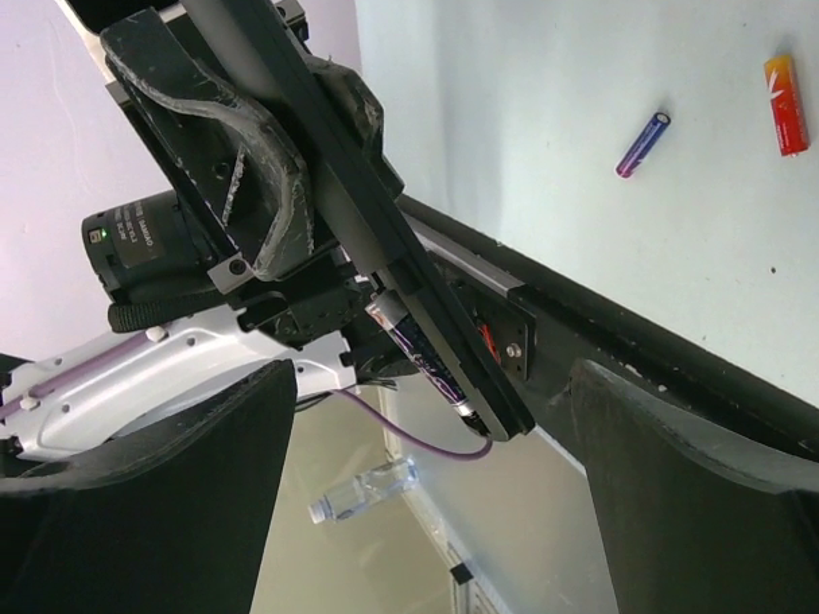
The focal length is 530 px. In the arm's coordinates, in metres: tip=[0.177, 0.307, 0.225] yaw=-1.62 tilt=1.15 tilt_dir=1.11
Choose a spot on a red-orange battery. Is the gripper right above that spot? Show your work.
Red-orange battery: at (788, 117)
Spot straight below the gripper: (438, 364)
Offset right in the image ≈ -0.038 m, after correcting for the viewing angle (in raw pixels, the point is right of the landing spot)
Offset up in the image ≈ 0.046 m
Image right, in the arm's axes = (cos(yaw), sin(yaw)) = (cos(-1.62), sin(-1.62)) = (-0.049, -0.999)
Image up, in the arm's axes = (-sin(yaw), cos(yaw)) = (0.999, -0.049)
Move = offset right * image right + offset up * image up = -0.038 * (-0.049, -0.999) + 0.046 * (0.999, -0.049) = (0.048, 0.036) m
Target = tip + move = (0.177, 0.307) + (0.048, 0.036) = (0.225, 0.343) m
Length of the move = sqrt(0.048^2 + 0.036^2) = 0.060 m
Lined up (within 0.02 m)? 0.060 >= 0.02, so no
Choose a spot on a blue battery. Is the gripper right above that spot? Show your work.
Blue battery: at (660, 121)
Spot straight below the gripper: (438, 364)
Offset right in the image ≈ -0.107 m, after correcting for the viewing angle (in raw pixels, the point is right of the landing spot)
Offset up in the image ≈ 0.034 m
Image right, in the arm's axes = (cos(yaw), sin(yaw)) = (cos(-1.62), sin(-1.62)) = (-0.049, -0.999)
Image up, in the arm's axes = (-sin(yaw), cos(yaw)) = (0.999, -0.049)
Move = offset right * image right + offset up * image up = -0.107 * (-0.049, -0.999) + 0.034 * (0.999, -0.049) = (0.039, 0.105) m
Target = tip + move = (0.177, 0.307) + (0.039, 0.105) = (0.216, 0.412) m
Length of the move = sqrt(0.039^2 + 0.105^2) = 0.112 m
Lined up (within 0.02 m)? 0.112 >= 0.02, so no
